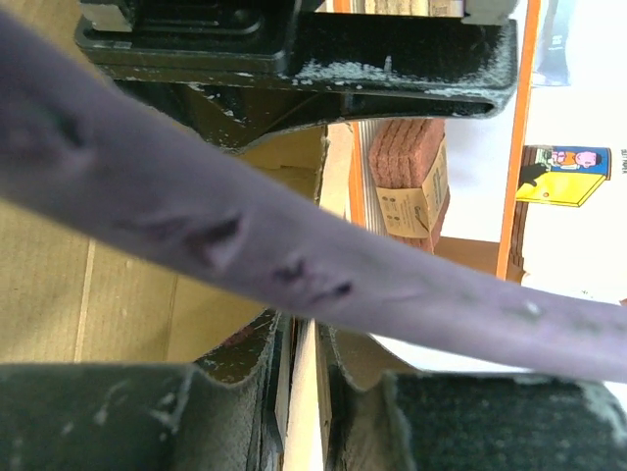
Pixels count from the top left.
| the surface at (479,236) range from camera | 59.6 centimeters |
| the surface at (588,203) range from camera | 33.7 centimeters |
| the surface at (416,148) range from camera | 37.2 centimeters |
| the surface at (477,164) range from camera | 55.5 centimeters |
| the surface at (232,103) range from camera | 12.2 centimeters |
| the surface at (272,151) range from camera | 18.0 centimeters |
